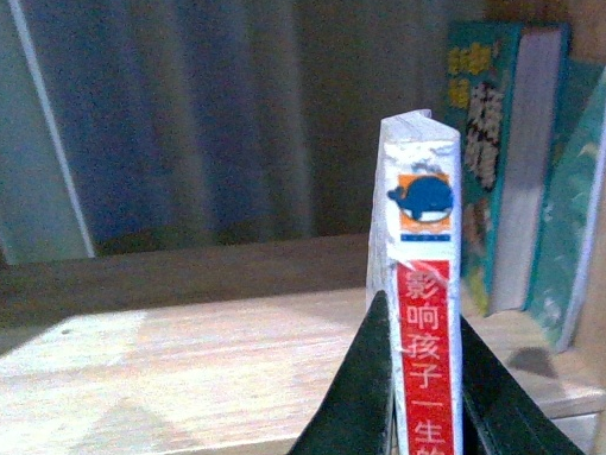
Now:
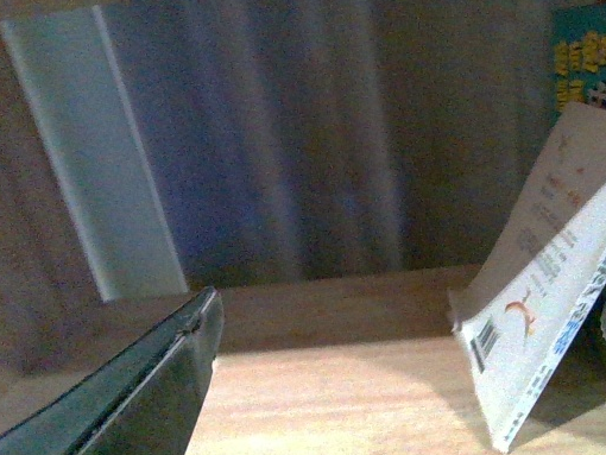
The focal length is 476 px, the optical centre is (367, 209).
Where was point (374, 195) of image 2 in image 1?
[287, 169]
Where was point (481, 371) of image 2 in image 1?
hidden
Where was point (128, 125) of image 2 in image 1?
[37, 85]
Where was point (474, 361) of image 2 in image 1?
hidden
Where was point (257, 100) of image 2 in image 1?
[177, 71]
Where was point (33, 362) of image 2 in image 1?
out of view
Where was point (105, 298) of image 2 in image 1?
[9, 261]
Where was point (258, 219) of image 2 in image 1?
[172, 187]
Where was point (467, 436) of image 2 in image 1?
hidden
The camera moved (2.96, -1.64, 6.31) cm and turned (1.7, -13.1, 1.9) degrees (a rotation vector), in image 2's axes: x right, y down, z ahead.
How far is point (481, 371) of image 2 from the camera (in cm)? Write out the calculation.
Match in image 1: hidden, so can't triangulate
Estimated depth ≈ 33.9 cm
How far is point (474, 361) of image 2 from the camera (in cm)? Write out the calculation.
Match in image 1: hidden, so can't triangulate
Estimated depth ≈ 35.4 cm
